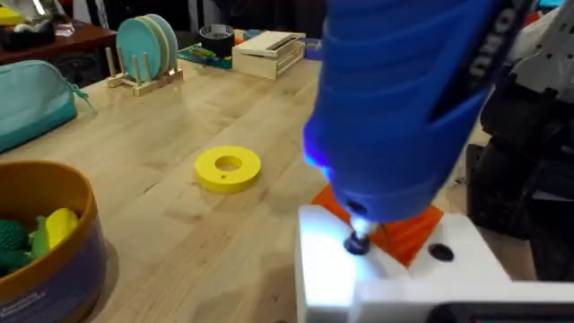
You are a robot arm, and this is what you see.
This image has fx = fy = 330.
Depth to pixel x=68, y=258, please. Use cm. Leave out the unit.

22.9

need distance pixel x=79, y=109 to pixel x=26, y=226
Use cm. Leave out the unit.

32.1

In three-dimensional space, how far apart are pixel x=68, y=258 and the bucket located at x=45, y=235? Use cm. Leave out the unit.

5.2

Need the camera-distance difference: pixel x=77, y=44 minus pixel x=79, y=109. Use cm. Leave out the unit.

61.3

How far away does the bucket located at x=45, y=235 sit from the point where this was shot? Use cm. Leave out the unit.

26.2

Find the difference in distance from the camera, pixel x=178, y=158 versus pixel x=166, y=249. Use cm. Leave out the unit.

13.2

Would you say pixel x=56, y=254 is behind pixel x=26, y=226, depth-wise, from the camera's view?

No.

